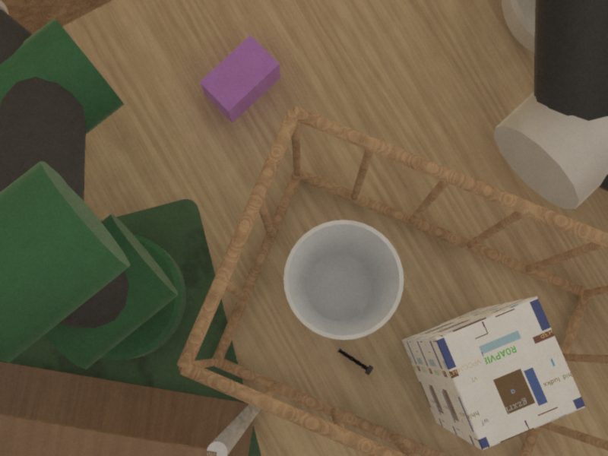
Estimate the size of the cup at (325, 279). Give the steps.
Actual size ≈ 8.5 cm
Endpoints: (283, 279), (403, 279)
Size in pixels = 403 - 283 = 120 px
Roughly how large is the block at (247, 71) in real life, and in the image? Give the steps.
Actual size ≈ 6.0 cm
Endpoints: (214, 103), (268, 53)
Size in pixels = √((268 - 214)² + (103 - 53)²) = 74 px
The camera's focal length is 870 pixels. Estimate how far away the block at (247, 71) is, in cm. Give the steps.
Distance from the camera = focal length × actual size / size in pixels = 870 × 6.0 / 74 = 70.5 cm
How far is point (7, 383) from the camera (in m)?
0.695
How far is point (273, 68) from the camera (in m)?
0.700
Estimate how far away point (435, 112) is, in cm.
73.2
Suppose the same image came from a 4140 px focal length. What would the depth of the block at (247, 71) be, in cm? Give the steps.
Distance from the camera = focal length × actual size / size in pixels = 4140 × 6.0 / 74 = 335.7 cm
